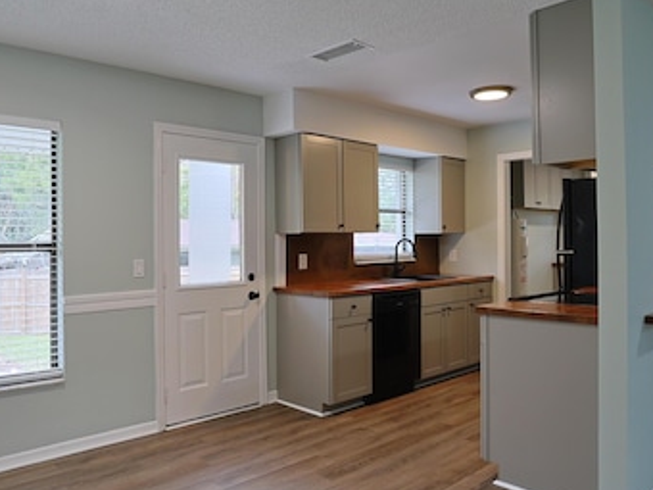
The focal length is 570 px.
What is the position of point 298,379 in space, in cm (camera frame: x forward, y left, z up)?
(447, 22, -106)

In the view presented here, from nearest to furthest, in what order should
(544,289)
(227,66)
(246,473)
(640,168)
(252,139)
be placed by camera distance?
(640,168)
(246,473)
(227,66)
(252,139)
(544,289)

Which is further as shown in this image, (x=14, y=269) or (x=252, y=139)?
(x=252, y=139)

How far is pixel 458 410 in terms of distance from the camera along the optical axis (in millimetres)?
4353

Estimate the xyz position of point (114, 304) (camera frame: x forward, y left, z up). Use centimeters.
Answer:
(369, 139, -39)

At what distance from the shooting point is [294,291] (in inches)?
177

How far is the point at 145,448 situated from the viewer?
358 centimetres

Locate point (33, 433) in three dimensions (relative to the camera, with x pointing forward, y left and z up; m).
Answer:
(3.35, 1.75, -1.13)

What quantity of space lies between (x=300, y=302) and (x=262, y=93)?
66.1 inches

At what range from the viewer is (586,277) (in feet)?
11.3

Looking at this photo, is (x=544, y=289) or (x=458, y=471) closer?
(x=458, y=471)

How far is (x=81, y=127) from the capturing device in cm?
356

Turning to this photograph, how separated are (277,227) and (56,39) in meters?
2.08

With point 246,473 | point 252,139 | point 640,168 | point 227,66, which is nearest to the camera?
point 640,168

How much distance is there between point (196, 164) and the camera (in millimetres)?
4156

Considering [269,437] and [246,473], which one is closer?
[246,473]

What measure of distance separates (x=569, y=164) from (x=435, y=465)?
183 cm

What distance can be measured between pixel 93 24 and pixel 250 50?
2.96 feet

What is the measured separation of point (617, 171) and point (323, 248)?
2.92 metres

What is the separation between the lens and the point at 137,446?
3614 millimetres

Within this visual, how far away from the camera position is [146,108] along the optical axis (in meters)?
3.87

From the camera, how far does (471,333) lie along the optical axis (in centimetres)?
557

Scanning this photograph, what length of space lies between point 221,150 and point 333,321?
153cm
